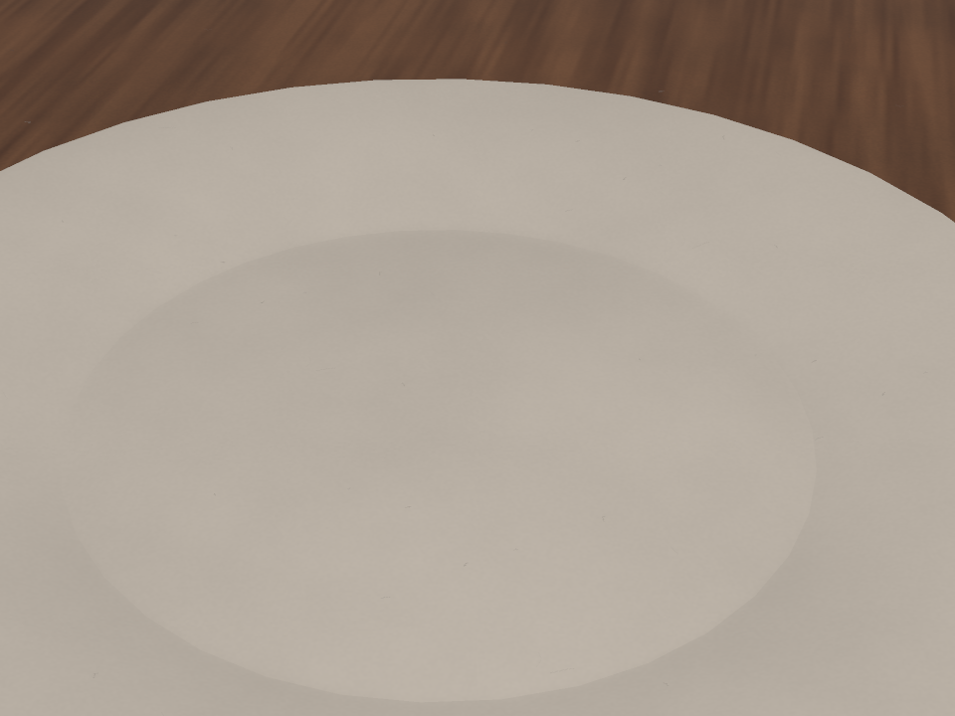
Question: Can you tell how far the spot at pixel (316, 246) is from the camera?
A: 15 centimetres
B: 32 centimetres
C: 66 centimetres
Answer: B

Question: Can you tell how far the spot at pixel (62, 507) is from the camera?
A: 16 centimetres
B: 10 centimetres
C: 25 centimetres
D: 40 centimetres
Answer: C

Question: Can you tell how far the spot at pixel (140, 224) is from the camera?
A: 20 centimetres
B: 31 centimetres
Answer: B

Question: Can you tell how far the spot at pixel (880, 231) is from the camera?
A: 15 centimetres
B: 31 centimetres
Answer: B

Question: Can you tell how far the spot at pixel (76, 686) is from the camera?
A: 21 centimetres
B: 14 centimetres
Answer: A

